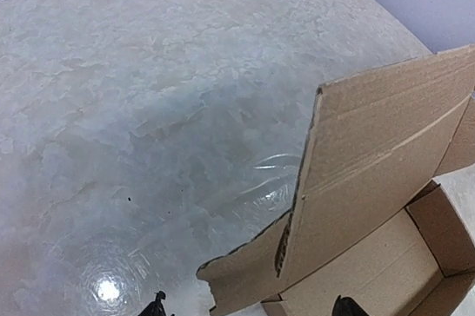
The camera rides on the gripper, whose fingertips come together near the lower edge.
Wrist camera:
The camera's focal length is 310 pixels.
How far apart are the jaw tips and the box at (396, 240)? about 23.0 centimetres
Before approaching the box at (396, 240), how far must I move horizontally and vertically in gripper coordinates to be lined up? right by 14.6 centimetres / down by 10.0 centimetres
